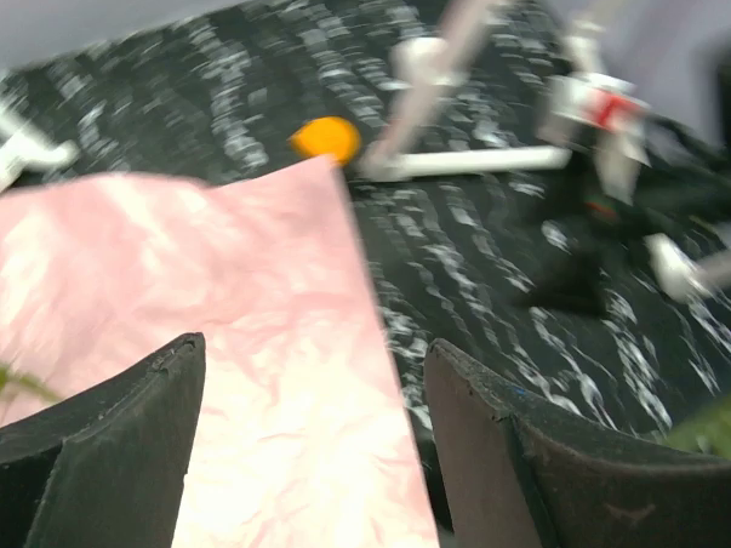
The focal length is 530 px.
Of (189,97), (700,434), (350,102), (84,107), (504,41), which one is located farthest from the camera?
(504,41)

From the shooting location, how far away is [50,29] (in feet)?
1.63

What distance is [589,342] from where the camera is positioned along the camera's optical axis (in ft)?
2.10

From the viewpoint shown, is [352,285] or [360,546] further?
[352,285]

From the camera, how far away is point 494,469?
0.09 m

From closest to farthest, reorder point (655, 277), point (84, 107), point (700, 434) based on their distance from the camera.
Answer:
point (700, 434) < point (84, 107) < point (655, 277)

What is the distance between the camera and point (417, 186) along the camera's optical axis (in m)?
0.63

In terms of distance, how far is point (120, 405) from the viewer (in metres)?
0.09

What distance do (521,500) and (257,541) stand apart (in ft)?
1.41

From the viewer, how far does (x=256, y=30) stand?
625 mm

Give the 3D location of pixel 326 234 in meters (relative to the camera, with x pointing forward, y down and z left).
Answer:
(0.550, -0.041, 0.042)

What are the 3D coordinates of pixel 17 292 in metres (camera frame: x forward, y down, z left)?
(0.440, 0.017, 0.311)

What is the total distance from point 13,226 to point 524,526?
0.52 meters

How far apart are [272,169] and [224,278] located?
0.14 m

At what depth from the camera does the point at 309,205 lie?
0.55 metres

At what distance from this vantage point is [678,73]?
716 mm

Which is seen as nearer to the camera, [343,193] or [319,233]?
[319,233]

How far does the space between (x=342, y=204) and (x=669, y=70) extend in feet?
1.63

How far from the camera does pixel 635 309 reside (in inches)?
26.75

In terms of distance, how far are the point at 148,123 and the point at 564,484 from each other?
1.865 feet

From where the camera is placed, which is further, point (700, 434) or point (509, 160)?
point (509, 160)

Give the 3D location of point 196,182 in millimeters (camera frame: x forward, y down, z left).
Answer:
(536, -96, 176)

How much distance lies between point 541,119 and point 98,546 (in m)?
0.76
